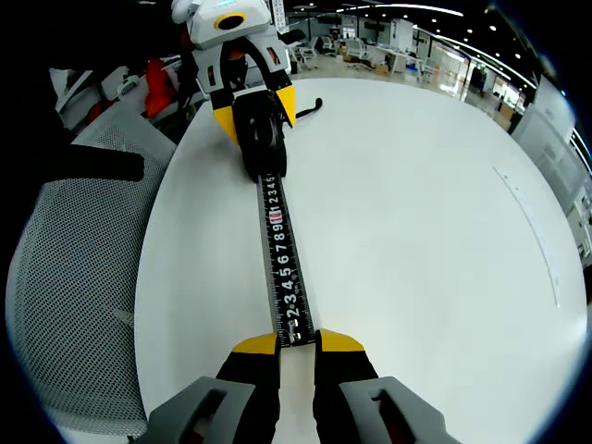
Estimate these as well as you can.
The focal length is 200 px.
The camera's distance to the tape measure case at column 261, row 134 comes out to 6.8 inches.
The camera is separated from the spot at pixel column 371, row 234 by 6.1 inches.
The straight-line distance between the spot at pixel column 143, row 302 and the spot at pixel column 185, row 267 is 2.5 inches.
